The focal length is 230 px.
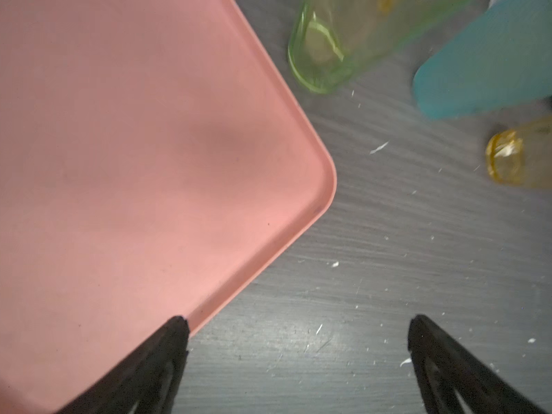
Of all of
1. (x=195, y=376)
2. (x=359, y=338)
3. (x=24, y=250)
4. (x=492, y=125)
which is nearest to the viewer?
(x=24, y=250)

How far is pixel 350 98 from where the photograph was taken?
0.702ft

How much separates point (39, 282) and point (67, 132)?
94 millimetres

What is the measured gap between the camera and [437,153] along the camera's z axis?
24.1cm

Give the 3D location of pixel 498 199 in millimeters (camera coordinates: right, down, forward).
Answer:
(282, -9, 267)

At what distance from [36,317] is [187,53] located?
19.9 cm

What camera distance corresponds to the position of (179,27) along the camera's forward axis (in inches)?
7.04

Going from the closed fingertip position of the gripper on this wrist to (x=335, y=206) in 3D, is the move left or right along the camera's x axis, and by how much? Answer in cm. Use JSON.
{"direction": "right", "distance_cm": 4.9}

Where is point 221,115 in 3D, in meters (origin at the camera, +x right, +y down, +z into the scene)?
(-0.043, -0.069, 0.189)

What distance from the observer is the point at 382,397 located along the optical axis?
235mm

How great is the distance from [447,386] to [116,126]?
0.736 ft

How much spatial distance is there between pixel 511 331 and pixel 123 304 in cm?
43.7

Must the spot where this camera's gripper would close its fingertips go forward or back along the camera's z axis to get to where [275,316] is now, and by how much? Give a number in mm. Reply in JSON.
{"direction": "forward", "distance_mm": 110}

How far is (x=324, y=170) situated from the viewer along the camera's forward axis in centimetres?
20.8

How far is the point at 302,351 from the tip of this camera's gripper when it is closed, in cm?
13.9

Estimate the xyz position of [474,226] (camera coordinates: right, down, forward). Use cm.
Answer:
(23.9, 2.3, 25.7)

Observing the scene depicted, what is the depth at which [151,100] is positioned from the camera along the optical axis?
0.177 meters

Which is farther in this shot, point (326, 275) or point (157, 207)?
point (326, 275)

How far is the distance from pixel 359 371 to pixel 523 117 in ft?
1.192

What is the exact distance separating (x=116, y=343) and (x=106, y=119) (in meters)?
0.149

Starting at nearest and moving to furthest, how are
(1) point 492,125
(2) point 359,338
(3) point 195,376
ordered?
1. (3) point 195,376
2. (2) point 359,338
3. (1) point 492,125

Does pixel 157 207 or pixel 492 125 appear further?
pixel 492 125

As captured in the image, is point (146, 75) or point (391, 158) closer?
point (146, 75)

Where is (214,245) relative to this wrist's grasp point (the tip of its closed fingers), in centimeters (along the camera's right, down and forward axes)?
(-5.6, -1.9, 9.7)

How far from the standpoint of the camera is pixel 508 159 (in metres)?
0.239

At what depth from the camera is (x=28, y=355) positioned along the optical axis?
0.170m

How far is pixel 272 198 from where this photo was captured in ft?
0.657
